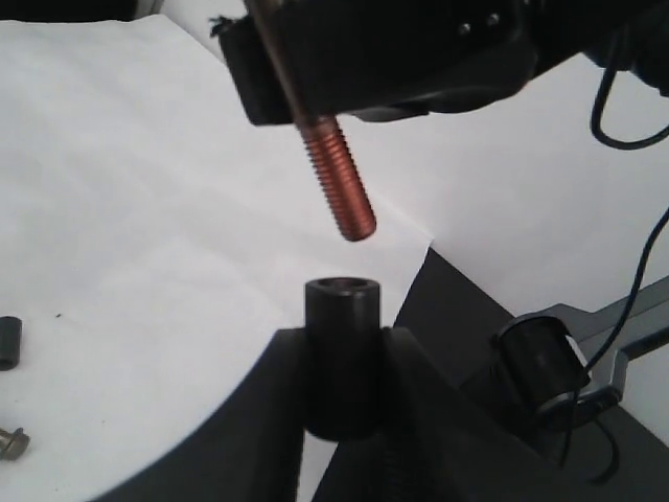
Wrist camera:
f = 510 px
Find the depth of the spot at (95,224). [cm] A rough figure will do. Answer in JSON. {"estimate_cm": 48}
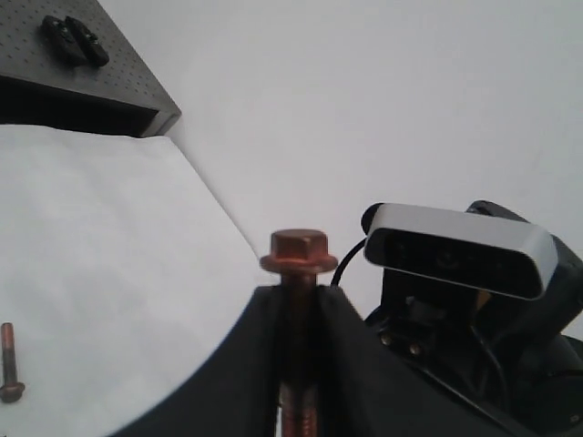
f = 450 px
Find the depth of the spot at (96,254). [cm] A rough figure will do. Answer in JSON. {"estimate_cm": 56}
